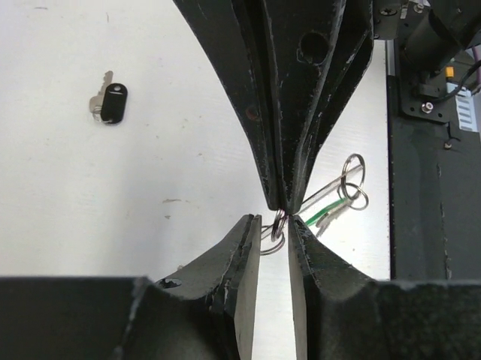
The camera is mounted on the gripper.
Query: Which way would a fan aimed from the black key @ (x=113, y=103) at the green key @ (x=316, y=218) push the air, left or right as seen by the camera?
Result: Right
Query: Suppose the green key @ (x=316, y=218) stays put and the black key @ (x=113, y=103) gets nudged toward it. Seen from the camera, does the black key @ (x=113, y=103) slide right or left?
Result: Right
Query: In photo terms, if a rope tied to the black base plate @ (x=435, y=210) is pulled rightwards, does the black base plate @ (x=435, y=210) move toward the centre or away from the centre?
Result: Away from the centre
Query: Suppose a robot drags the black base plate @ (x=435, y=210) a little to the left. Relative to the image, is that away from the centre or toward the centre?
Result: Toward the centre
